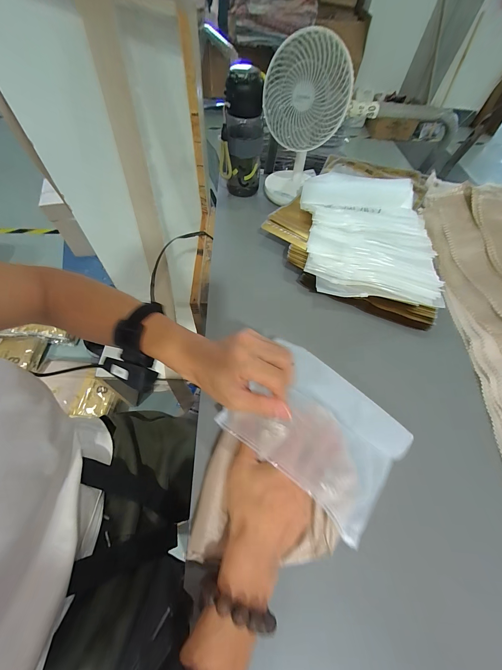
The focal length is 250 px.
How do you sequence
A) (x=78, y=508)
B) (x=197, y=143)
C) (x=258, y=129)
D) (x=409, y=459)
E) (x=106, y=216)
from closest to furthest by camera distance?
(x=78, y=508) → (x=409, y=459) → (x=197, y=143) → (x=258, y=129) → (x=106, y=216)

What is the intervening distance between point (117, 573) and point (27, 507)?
0.510 ft

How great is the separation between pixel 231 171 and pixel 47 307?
484 millimetres

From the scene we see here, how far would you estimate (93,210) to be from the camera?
63.1 cm

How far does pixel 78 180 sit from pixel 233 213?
0.361m

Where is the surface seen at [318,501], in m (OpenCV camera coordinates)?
(0.074, 0.182, 0.274)

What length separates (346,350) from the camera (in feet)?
1.457

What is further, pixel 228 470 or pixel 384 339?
pixel 384 339

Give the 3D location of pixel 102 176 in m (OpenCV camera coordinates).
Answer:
(-0.332, -0.353, 0.556)

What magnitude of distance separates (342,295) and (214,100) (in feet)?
8.596

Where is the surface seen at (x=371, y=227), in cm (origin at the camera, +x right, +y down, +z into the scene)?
(23.6, -21.1, 48.9)

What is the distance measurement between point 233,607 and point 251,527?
5.7cm

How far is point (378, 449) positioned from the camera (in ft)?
1.076

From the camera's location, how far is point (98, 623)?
12.18 inches

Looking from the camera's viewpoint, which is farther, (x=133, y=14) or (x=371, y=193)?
(x=371, y=193)

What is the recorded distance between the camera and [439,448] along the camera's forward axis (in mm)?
392

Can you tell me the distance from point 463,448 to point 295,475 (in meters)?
0.283

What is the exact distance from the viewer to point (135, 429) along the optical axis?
454mm

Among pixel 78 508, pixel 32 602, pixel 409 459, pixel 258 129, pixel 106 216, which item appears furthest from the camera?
pixel 106 216

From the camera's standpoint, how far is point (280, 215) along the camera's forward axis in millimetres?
539

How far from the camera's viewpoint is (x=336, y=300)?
46.3 cm

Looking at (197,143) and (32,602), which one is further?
(197,143)

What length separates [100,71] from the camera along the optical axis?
41.0cm
